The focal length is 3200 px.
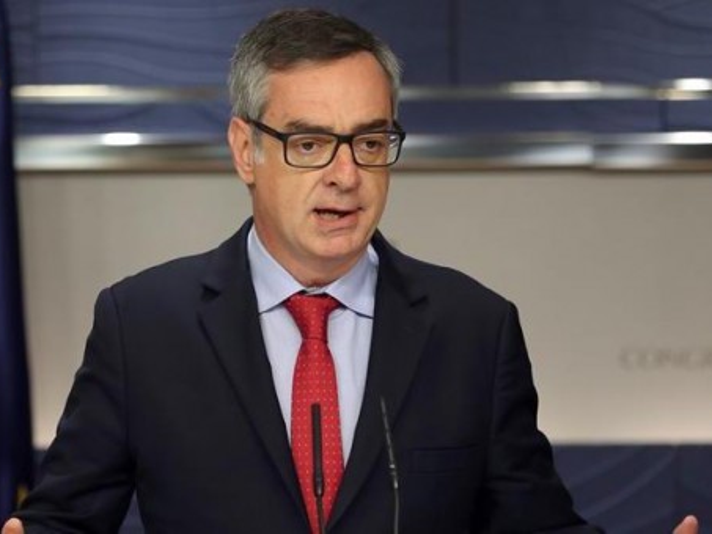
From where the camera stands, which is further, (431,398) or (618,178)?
(618,178)

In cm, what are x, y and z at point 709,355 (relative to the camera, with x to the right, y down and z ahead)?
(98, 25, 891)

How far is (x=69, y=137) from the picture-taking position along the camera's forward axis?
860 cm

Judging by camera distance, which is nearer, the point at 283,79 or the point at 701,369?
the point at 283,79

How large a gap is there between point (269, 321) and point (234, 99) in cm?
32

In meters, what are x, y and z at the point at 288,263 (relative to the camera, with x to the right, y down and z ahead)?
(-0.09, -0.01, 4.46)

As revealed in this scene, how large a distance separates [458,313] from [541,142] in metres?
4.18

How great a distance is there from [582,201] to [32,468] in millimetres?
1710

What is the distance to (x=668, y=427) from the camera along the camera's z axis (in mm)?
8916

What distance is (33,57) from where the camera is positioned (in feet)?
28.2

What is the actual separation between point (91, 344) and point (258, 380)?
29 centimetres

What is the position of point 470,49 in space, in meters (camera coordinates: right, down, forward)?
(0.31, -0.59, 8.67)

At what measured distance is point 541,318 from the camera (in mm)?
8857

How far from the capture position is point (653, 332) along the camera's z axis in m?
8.89

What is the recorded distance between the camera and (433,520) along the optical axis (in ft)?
13.8

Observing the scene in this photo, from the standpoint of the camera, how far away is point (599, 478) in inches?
348

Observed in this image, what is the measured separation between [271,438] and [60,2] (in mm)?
4596

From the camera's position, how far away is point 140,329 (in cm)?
444

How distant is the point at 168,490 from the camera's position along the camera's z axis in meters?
4.28

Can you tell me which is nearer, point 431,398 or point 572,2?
point 431,398

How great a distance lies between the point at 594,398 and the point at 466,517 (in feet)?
15.2
